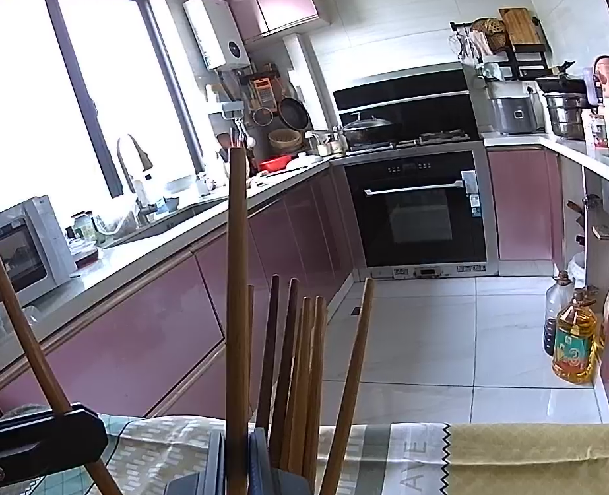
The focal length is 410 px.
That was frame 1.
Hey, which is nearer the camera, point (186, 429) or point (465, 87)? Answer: point (186, 429)
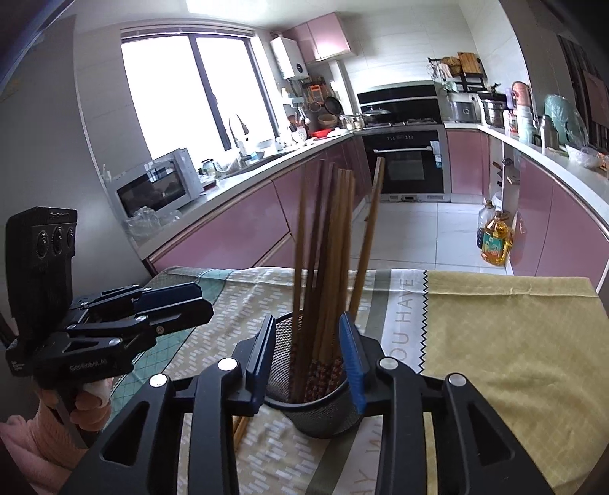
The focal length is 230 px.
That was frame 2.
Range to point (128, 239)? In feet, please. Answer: 1.7
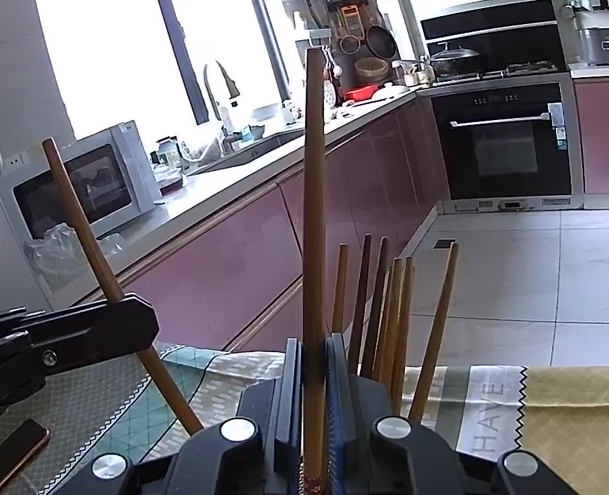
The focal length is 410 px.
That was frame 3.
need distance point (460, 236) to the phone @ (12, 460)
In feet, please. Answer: 7.3
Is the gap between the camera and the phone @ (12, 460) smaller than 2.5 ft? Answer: Yes
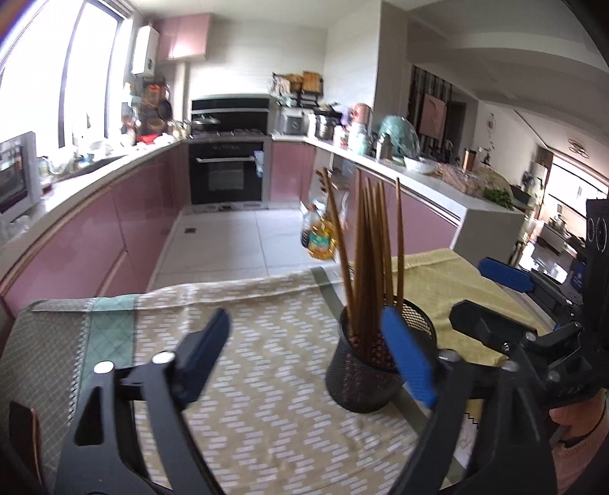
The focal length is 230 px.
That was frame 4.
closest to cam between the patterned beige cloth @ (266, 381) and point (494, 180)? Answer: patterned beige cloth @ (266, 381)
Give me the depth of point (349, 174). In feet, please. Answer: 4.9
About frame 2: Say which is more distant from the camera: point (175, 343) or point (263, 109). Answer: point (263, 109)
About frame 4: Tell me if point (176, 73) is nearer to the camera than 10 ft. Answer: Yes
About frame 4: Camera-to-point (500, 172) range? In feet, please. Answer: 11.3
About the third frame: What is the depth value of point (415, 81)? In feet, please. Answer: 8.0
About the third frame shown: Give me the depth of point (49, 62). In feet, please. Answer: 3.6
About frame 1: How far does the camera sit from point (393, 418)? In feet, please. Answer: 4.5
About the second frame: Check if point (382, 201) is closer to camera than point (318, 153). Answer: No
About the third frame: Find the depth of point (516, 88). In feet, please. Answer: 6.2
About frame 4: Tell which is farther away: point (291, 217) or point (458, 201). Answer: point (291, 217)
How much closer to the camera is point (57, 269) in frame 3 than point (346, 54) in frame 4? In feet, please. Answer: 3.5
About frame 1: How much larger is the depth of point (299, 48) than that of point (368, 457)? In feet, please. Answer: 7.7
